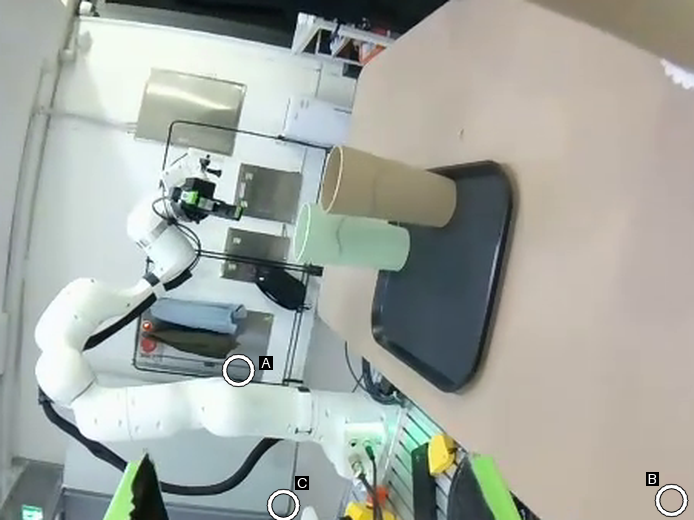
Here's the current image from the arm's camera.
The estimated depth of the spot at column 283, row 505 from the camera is 4.60 m.
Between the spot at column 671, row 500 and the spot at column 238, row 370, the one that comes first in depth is the spot at column 671, row 500.
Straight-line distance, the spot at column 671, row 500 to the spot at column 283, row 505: 4.81 m.
